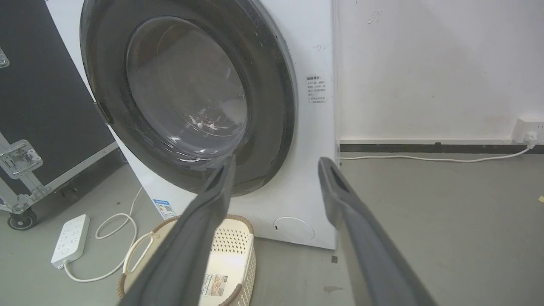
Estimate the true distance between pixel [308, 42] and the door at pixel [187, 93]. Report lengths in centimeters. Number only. 30.9
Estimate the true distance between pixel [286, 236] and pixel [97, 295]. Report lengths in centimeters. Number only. 59.9
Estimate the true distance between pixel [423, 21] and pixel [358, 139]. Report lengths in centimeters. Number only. 48.3
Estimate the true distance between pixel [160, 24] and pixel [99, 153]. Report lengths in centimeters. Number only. 107.7
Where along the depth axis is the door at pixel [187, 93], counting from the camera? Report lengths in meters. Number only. 0.490
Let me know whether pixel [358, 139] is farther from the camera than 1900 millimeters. no
